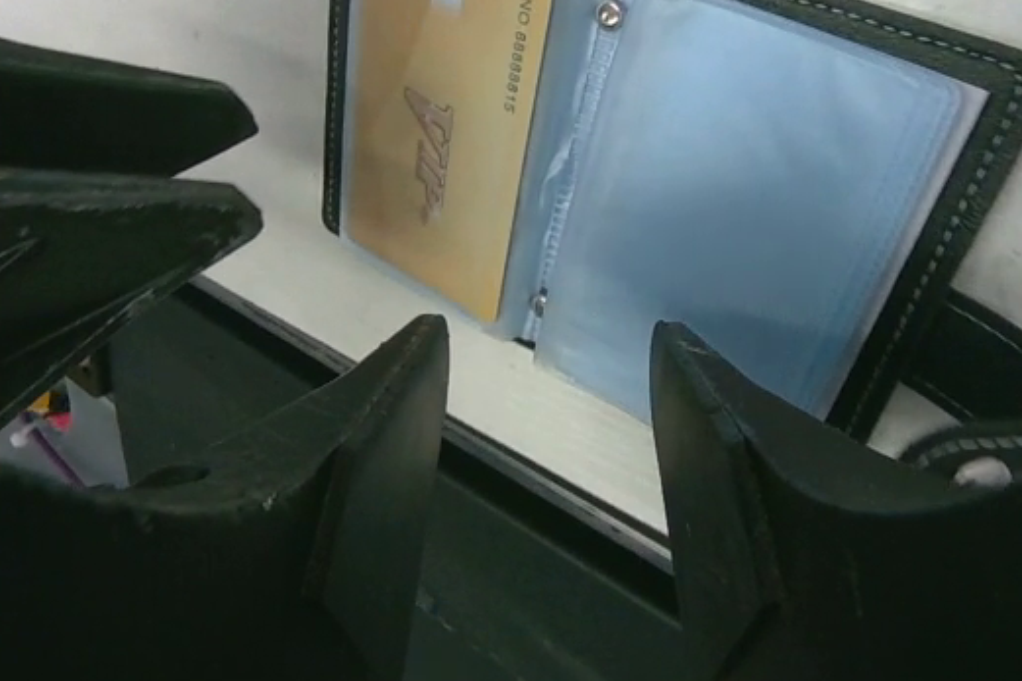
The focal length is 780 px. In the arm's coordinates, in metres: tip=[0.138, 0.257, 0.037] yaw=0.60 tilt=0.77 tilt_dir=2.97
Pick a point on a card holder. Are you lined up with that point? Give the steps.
Card holder: at (766, 165)
Spot straight below the gripper: (620, 285)
Gap right in the image ≈ 0.029 m
Gap up in the image ≈ 0.032 m
Image right, in the arm's axes = (cos(yaw), sin(yaw)) = (cos(0.60), sin(0.60)) = (0.825, 0.565)
Image up, in the arm's axes = (-sin(yaw), cos(yaw)) = (-0.565, 0.825)
Move = gap right × image right + gap up × image up = 0.029 × (0.825, 0.565) + 0.032 × (-0.565, 0.825) = (0.006, 0.043) m
Goal = tip + move = (0.138, 0.257) + (0.006, 0.043) = (0.144, 0.300) m
Distance to move = √(0.006² + 0.043²) = 0.043 m
Lined up (within 0.02 m)? 0.043 ≥ 0.02, so no
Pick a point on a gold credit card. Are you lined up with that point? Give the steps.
Gold credit card: at (452, 18)
Spot straight below the gripper: (620, 285)
Gap right in the image ≈ -0.043 m
Gap up in the image ≈ 0.055 m
Image right, in the arm's axes = (cos(yaw), sin(yaw)) = (cos(0.60), sin(0.60)) = (0.825, 0.565)
Image up, in the arm's axes = (-sin(yaw), cos(yaw)) = (-0.565, 0.825)
Move = gap right × image right + gap up × image up = -0.043 × (0.825, 0.565) + 0.055 × (-0.565, 0.825) = (-0.067, 0.021) m
Goal = tip + move = (0.138, 0.257) + (-0.067, 0.021) = (0.071, 0.278) m
Distance to move = √((-0.067)² + 0.021²) = 0.070 m
Lined up (within 0.02 m)? 0.070 ≥ 0.02, so no
